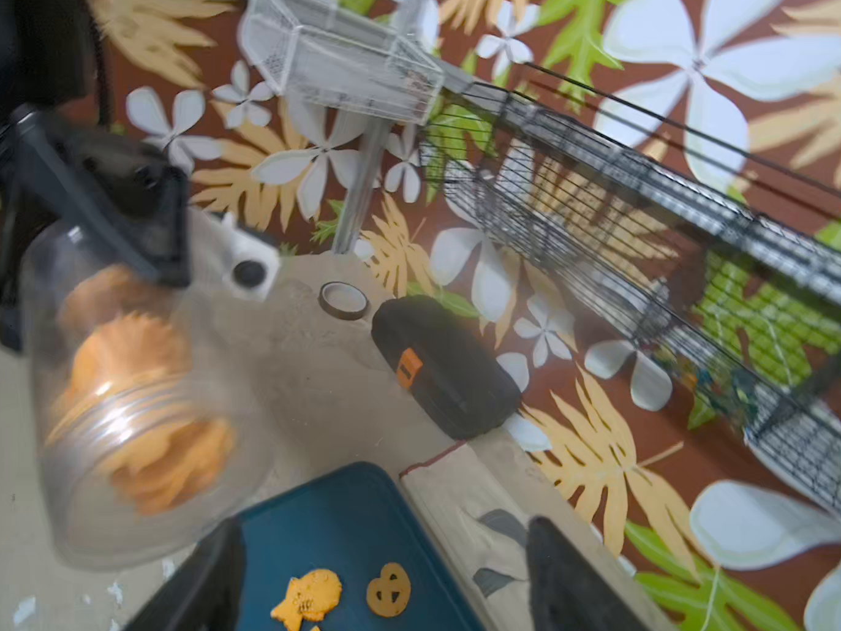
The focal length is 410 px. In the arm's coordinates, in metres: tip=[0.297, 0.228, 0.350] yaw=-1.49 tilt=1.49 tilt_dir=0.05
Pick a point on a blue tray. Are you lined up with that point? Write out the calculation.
Blue tray: at (345, 525)
Going straight down, the gripper lands: below the picture
Error right in the picture ≈ 0.060 m
Error up in the picture ≈ 0.210 m
Picture right, in the arm's axes = (cos(yaw), sin(yaw)) = (cos(-1.49), sin(-1.49)) = (0.081, -0.997)
Picture up, in the arm's axes = (-sin(yaw), cos(yaw)) = (0.997, 0.081)
Move = error right * picture right + error up * picture up = 0.060 * (0.081, -0.997) + 0.210 * (0.997, 0.081) = (0.214, -0.043) m
Target = tip + move = (0.297, 0.228) + (0.214, -0.043) = (0.511, 0.185) m
Distance to move = sqrt(0.214^2 + (-0.043)^2) = 0.218 m
Lined up (within 0.02 m)? 0.218 >= 0.02, so no
